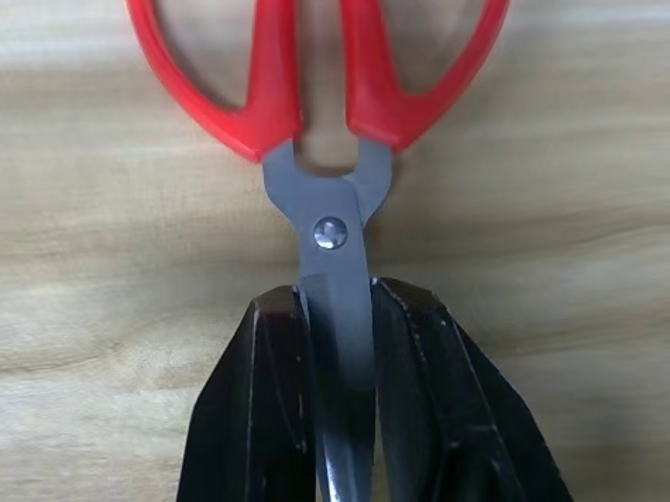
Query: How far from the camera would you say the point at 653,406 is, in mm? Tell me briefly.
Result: It's roughly 117 millimeters from the lens.
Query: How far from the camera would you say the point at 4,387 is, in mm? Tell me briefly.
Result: It's roughly 110 millimeters from the lens.
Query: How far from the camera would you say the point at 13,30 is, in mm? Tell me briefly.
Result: It's roughly 133 millimeters from the lens.
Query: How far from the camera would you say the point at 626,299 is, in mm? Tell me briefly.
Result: It's roughly 123 millimeters from the lens.
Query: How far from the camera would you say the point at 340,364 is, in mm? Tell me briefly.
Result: It's roughly 98 millimeters from the lens.
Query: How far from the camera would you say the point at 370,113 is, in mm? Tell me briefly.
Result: It's roughly 114 millimeters from the lens.
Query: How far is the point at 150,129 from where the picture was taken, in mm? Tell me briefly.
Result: About 127 millimeters.
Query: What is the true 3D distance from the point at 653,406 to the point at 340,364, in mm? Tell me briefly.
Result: Looks like 67 millimeters.
